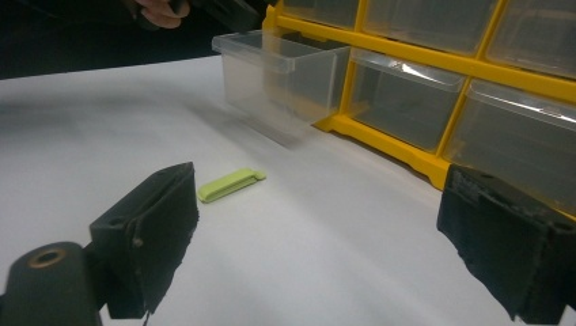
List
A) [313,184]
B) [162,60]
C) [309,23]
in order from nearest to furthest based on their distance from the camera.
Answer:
[313,184]
[309,23]
[162,60]

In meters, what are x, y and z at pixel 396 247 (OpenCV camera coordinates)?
(0.082, 0.065, 0.223)

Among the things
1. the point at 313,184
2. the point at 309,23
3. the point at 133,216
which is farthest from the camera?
the point at 309,23

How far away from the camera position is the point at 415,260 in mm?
214

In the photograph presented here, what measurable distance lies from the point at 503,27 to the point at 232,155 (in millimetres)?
258

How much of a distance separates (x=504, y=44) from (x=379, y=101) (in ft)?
0.39

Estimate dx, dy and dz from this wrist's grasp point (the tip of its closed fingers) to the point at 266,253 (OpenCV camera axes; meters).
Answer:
(-0.024, 0.058, 0.099)

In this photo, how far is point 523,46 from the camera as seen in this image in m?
0.22

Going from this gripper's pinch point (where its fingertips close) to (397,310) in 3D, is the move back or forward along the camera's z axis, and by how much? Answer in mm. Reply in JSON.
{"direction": "forward", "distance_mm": 68}

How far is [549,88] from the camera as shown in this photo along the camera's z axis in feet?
0.69

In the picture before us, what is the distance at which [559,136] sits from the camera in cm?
21.9

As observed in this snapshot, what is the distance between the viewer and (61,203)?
239 millimetres

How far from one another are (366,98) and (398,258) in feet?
0.60

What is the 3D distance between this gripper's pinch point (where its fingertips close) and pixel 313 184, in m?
0.17

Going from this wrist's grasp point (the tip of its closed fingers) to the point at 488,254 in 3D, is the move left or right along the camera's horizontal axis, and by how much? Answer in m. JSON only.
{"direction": "right", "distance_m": 0.042}

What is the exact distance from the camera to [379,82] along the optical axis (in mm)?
312

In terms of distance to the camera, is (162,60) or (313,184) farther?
(162,60)

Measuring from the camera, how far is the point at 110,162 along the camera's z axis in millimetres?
291

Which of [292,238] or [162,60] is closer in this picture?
[292,238]

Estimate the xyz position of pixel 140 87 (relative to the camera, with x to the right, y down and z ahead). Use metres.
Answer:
(-0.231, -0.118, 0.463)

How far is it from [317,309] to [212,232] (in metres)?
0.09

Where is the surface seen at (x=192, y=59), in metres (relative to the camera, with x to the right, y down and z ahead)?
(-0.201, -0.218, 0.621)

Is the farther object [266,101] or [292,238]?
[266,101]

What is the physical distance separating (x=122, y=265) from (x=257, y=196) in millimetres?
200

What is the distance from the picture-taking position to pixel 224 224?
0.23 metres

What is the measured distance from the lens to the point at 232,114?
0.40 meters

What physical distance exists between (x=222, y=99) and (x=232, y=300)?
32.5 centimetres
